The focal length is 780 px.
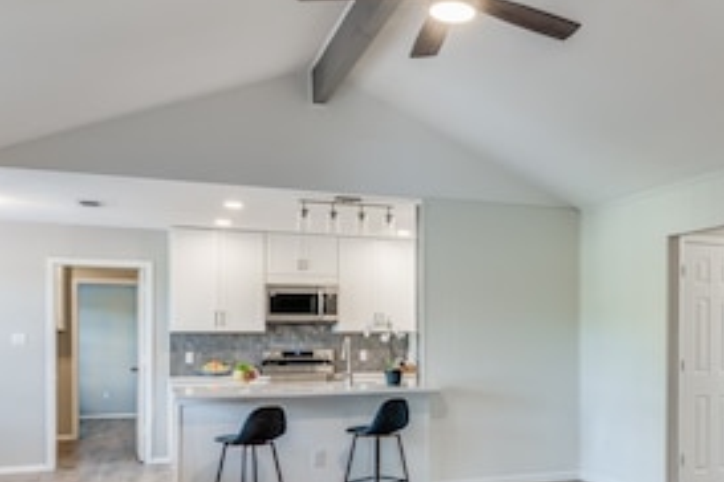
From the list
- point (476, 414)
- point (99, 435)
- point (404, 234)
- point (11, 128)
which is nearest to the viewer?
point (11, 128)

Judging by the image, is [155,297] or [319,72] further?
[155,297]

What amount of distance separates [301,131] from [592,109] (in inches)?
89.6

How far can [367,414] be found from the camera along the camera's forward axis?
6377mm

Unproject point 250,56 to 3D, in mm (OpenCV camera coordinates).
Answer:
(-652, -1141, 5561)

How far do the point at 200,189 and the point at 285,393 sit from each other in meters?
1.69

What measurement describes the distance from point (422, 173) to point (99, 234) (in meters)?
3.91

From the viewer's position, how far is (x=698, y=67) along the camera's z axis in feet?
14.0

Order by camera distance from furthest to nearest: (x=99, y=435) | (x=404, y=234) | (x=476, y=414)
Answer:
(x=99, y=435)
(x=404, y=234)
(x=476, y=414)

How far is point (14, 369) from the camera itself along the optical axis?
331 inches

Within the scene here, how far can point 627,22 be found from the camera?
420cm

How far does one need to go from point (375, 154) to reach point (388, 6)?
6.89 ft

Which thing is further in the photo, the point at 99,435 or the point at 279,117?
the point at 99,435

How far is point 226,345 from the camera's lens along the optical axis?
876 centimetres

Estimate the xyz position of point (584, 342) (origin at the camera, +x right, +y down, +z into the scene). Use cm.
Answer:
(200, 91, 681)

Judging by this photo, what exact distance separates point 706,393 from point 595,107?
243cm

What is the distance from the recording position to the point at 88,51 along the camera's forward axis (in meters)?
4.61

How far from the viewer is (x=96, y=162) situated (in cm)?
608

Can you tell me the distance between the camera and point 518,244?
688cm

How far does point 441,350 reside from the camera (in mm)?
6556

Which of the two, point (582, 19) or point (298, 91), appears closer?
point (582, 19)

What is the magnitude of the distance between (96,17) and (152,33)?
0.46 meters

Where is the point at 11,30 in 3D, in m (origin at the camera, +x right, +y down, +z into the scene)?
(-1.48, -0.88, 4.05)
